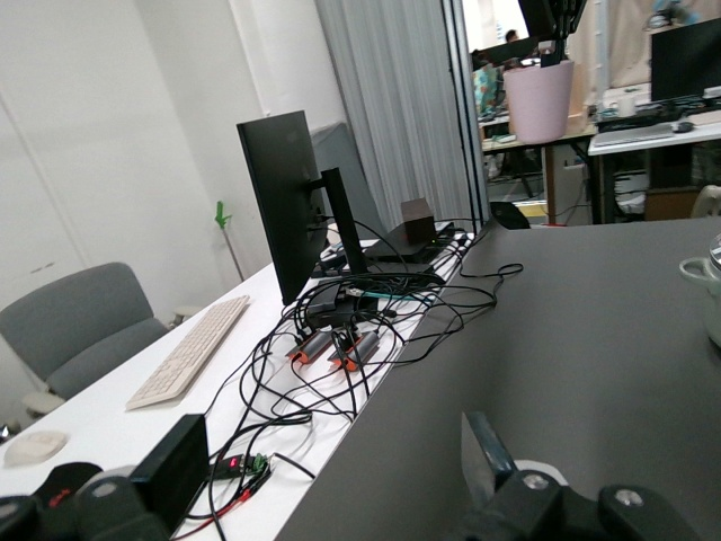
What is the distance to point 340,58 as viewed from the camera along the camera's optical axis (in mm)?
2469

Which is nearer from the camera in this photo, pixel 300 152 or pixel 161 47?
pixel 300 152

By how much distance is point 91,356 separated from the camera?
153.3 cm

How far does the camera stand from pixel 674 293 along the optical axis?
30.86 inches

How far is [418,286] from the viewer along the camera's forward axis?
1009 millimetres

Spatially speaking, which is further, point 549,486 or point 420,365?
point 420,365

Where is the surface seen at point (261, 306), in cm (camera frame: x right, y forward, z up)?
(-28.5, 121.6, -8.6)

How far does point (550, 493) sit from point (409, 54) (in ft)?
8.159

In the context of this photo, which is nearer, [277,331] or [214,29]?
[277,331]

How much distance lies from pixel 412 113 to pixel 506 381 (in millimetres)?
2019

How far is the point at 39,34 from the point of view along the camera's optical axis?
6.247ft

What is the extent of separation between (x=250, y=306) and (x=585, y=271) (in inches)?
33.79

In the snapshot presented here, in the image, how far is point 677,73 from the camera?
2.153 metres

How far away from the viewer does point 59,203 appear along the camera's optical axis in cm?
195.9

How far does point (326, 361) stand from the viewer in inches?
33.90

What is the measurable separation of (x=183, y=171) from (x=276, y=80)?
2.617 ft

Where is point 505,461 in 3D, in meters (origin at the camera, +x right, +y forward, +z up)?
(0.038, 0.117, -0.050)

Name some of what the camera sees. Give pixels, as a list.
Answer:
- pink cup [537, 100]
